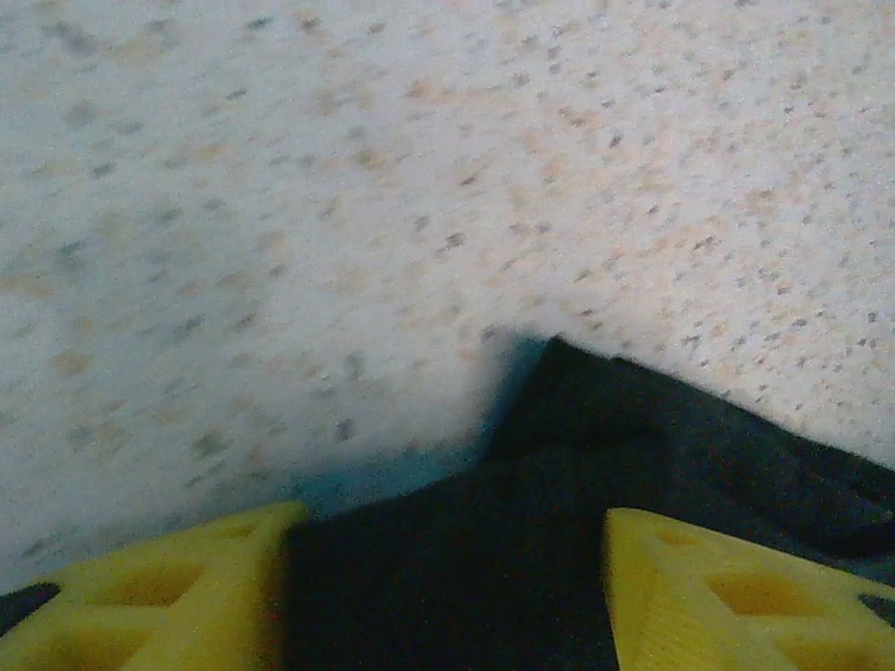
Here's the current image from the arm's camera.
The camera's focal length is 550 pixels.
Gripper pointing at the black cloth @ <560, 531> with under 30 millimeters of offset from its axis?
Yes
